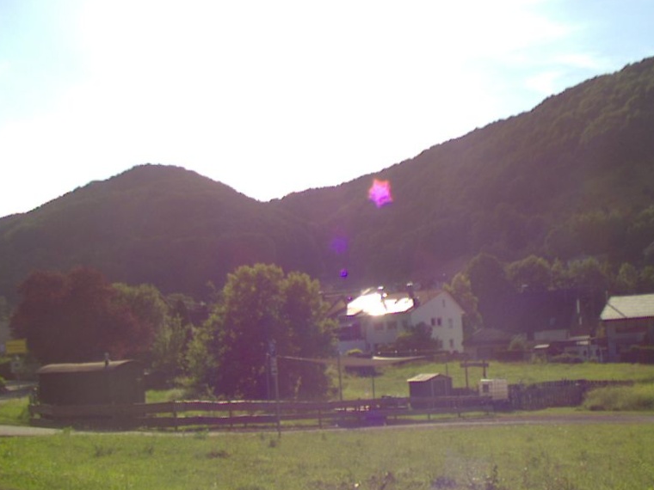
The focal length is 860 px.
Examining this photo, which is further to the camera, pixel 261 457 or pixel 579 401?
pixel 579 401

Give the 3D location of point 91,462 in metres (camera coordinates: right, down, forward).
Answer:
(-4.66, 4.18, 16.77)

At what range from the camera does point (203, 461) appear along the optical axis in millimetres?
16473

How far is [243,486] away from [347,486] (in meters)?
1.50

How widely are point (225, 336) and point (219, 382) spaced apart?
3007 millimetres

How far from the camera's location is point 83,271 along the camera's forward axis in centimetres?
7108

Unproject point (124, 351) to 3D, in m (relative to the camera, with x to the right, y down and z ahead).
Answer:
(-16.90, 8.69, 71.61)

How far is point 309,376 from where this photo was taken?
2114 inches

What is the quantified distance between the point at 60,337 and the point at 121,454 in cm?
5202

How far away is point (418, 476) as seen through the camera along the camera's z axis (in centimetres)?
1294

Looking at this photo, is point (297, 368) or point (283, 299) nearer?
point (297, 368)

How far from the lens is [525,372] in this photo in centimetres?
7795

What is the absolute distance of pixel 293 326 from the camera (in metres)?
56.1

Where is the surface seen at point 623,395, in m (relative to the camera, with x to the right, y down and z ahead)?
(14.85, 7.31, 41.96)

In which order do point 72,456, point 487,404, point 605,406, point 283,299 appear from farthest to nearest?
point 283,299 → point 605,406 → point 487,404 → point 72,456

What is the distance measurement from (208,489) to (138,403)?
58.2 ft

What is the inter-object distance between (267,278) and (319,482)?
44362mm

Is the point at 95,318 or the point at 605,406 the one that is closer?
the point at 605,406

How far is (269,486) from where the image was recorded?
504 inches

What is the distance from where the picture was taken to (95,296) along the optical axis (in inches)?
2768

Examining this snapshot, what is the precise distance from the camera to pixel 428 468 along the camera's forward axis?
14.2 metres

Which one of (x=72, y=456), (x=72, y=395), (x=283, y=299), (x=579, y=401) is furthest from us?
(x=283, y=299)

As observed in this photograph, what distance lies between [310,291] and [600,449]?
40889mm
